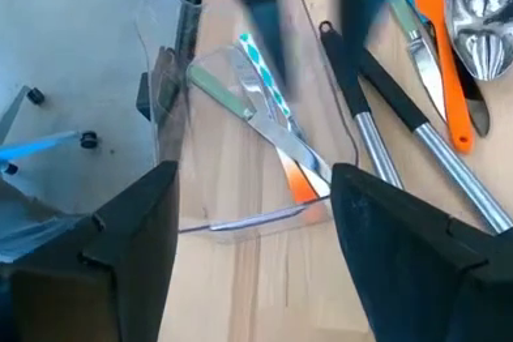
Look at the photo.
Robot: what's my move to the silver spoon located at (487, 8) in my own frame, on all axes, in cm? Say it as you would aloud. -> twenty-four centimetres to the right, one centimetre up and thirty centimetres forward
